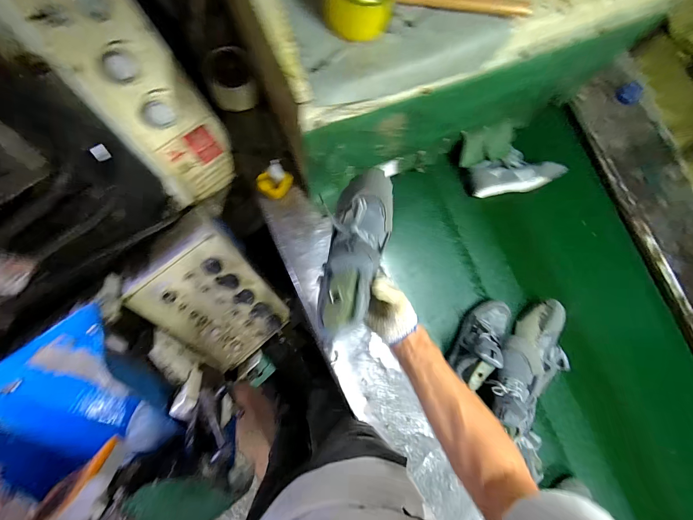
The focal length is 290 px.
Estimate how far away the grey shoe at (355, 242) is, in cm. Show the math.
Opposite edges: (372, 168), (339, 333)
Actual span across the line of sight ≈ 26.2 cm
Span in pixels = sqrt((372 - 339)^2 + (333 - 168)^2) = 168 px
Depth = focal length * actual span / span in pixels = 290 * 26.2 / 168 = 45.2 cm
